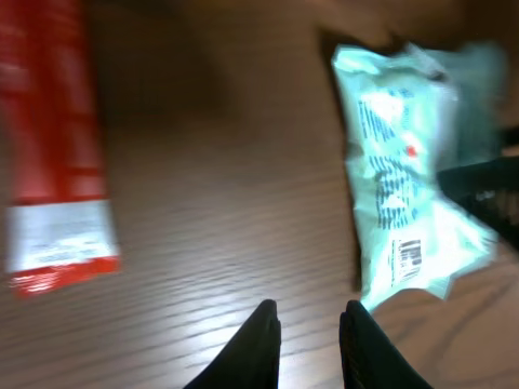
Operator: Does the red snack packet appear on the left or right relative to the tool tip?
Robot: left
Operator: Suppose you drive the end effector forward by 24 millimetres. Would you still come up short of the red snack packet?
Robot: yes
